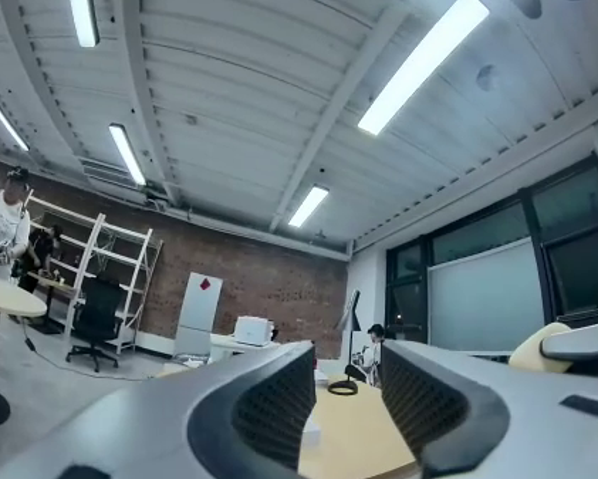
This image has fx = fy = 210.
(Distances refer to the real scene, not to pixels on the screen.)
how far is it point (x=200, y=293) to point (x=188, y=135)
2.31 m.
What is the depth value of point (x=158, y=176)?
3.47 m.
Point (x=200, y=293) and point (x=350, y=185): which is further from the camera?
Point (x=200, y=293).
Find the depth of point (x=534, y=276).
1.39 m.
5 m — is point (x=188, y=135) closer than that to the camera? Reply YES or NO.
YES.
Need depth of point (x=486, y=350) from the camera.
1.72 m.
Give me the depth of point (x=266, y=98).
1.86 m.
